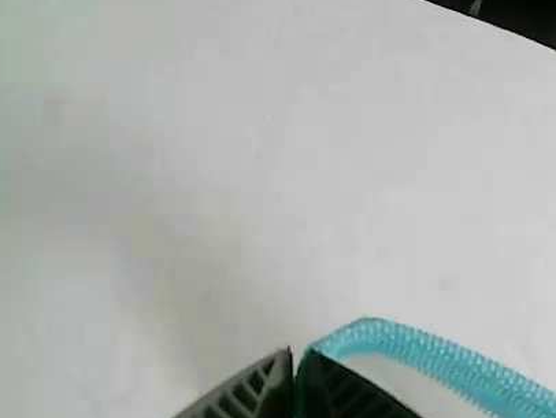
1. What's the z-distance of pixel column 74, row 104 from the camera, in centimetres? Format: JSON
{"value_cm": 33.6}
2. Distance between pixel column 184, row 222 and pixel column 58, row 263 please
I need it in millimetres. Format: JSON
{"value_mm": 62}
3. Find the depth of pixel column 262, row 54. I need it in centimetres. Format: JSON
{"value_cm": 35.1}
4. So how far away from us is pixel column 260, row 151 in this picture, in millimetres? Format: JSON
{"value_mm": 331}
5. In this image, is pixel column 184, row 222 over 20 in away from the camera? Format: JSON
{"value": false}
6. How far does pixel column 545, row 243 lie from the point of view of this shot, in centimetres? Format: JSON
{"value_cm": 31.9}
